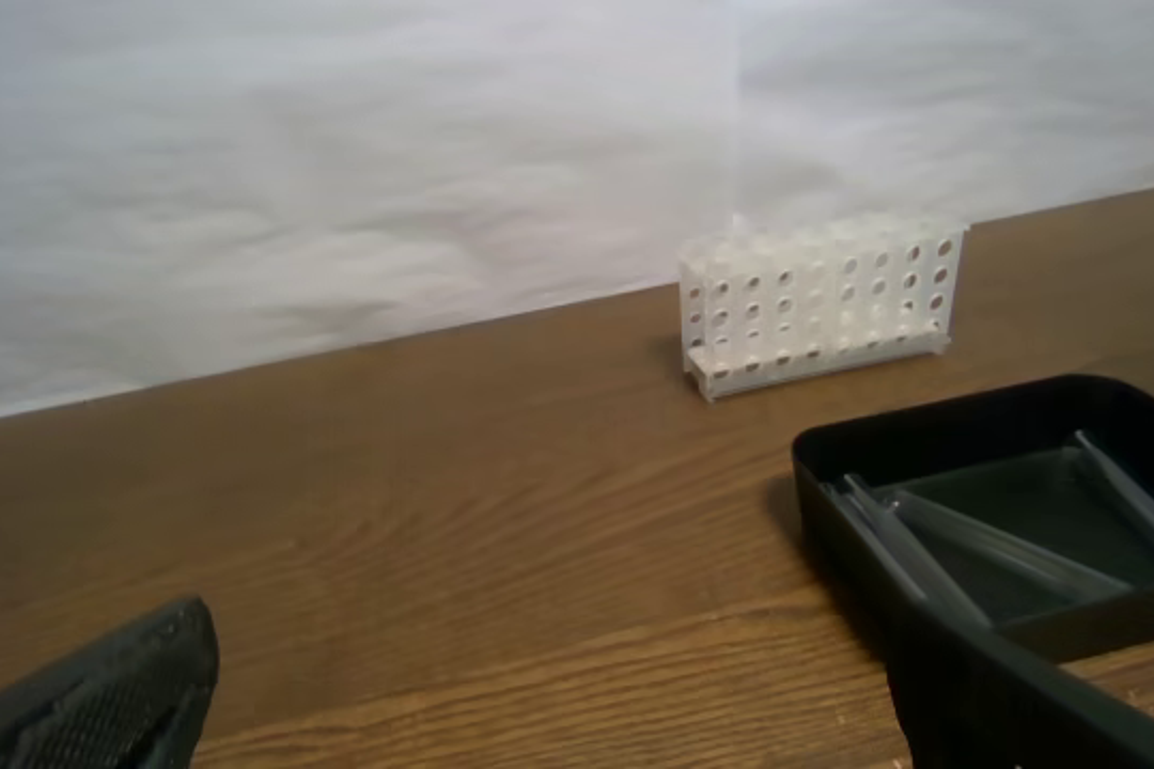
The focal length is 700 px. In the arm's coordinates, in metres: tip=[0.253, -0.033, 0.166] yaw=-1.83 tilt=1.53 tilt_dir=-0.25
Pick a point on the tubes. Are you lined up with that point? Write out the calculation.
Tubes: pixel (990, 541)
Spot straight below the gripper: below the image
Error right in the image ≈ 0.177 m
Error up in the image ≈ 0.198 m
Image right, in the arm's axes = (cos(yaw), sin(yaw)) = (cos(-1.83), sin(-1.83)) = (-0.256, -0.967)
Image up, in the arm's axes = (-sin(yaw), cos(yaw)) = (0.967, -0.256)
Move = error right × image right + error up × image up = 0.177 × (-0.256, -0.967) + 0.198 × (0.967, -0.256) = (0.146, -0.222) m
Goal = tip + move = (0.253, -0.033) + (0.146, -0.222) = (0.399, -0.255) m
Length of the move = √(0.146² + (-0.222)²) = 0.266 m
Lined up (within 0.02 m)? 0.266 ≥ 0.02, so no
